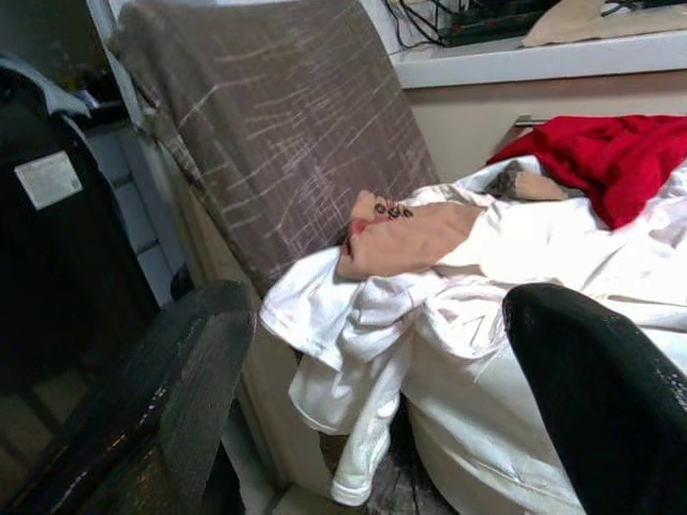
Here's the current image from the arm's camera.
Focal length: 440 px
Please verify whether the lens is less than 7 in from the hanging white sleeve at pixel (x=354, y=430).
No
